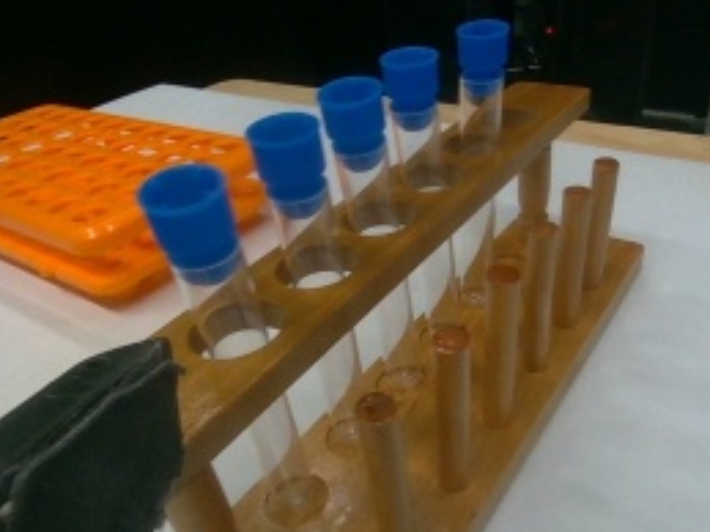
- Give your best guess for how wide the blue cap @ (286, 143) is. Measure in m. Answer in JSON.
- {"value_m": 0.015}
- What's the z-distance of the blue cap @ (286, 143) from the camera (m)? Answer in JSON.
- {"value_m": 0.124}
